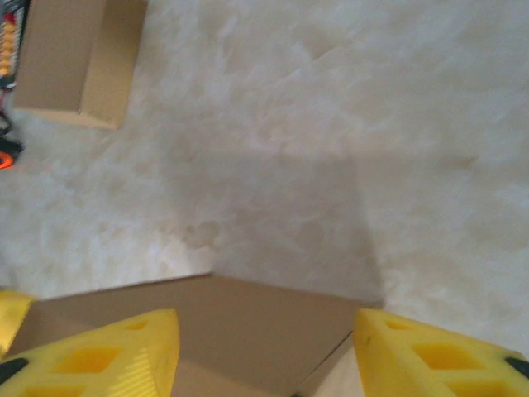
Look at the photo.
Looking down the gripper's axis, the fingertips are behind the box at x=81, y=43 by 31.8 cm.
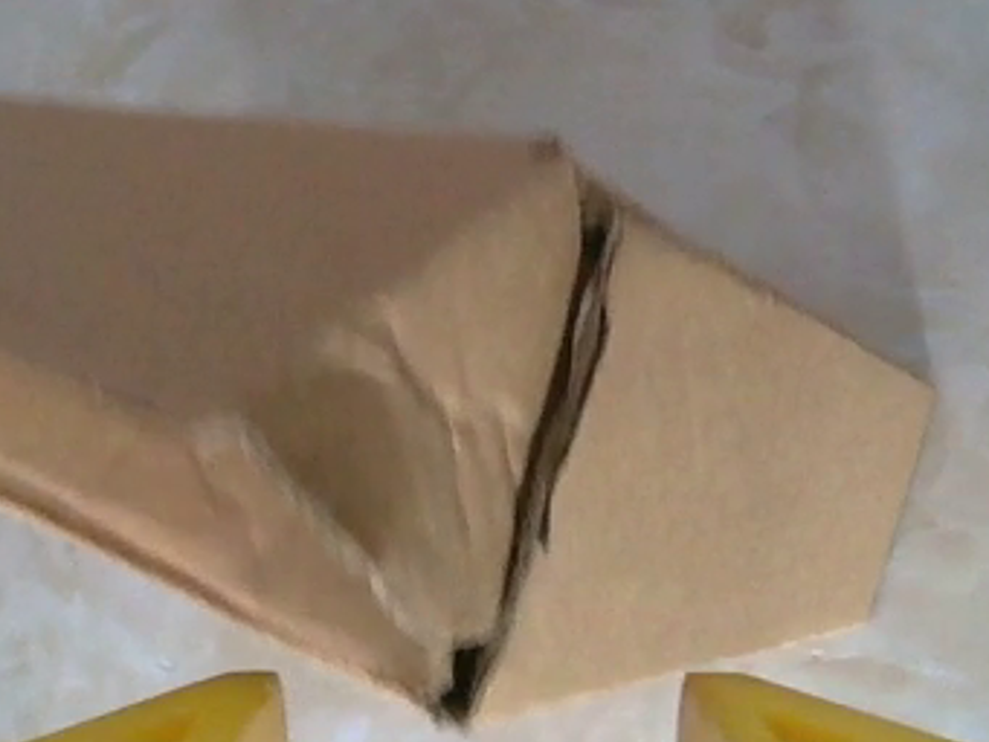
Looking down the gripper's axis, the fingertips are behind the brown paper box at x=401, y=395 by 1.6 cm.
